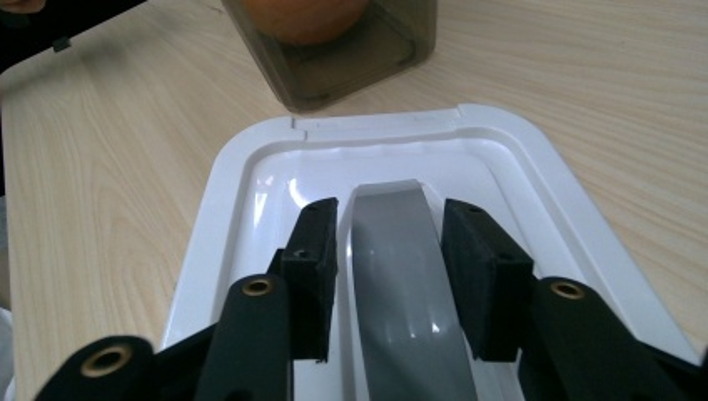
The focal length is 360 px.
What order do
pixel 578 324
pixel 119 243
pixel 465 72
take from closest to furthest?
pixel 578 324 → pixel 119 243 → pixel 465 72

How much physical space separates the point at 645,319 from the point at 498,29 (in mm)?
232

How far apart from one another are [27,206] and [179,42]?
23.4 cm

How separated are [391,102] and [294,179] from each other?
10.4 centimetres

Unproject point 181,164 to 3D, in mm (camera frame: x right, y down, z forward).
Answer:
(-125, -27, 262)

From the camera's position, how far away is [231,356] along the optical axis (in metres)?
0.05

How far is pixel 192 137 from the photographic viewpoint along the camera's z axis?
28.0 cm

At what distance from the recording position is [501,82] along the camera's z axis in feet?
0.78

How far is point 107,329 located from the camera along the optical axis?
186mm

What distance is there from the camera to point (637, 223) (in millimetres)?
158

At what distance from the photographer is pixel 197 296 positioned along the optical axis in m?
0.14

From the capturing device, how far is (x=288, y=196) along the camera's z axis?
17.9cm

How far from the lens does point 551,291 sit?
0.07 meters

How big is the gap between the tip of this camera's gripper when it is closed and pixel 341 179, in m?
0.07

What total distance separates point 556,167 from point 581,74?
0.308 feet

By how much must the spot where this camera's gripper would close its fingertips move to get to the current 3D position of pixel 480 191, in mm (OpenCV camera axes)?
(53, -13, 65)

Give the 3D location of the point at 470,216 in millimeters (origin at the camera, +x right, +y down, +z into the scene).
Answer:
(29, 4, 90)

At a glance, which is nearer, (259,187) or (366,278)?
(366,278)

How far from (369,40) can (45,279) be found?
0.829ft

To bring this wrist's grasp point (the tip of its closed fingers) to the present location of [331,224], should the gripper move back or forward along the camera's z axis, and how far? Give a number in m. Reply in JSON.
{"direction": "back", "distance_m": 0.020}

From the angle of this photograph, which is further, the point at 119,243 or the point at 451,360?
the point at 119,243

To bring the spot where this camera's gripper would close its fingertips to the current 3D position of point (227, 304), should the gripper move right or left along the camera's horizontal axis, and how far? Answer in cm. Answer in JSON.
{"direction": "left", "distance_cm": 3.2}

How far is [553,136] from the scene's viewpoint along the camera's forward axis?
19.9cm

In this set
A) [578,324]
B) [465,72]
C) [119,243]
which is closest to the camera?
[578,324]

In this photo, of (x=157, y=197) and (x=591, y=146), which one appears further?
(x=157, y=197)

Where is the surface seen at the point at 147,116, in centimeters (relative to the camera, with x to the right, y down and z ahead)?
(-18.1, -7.6, 31.8)
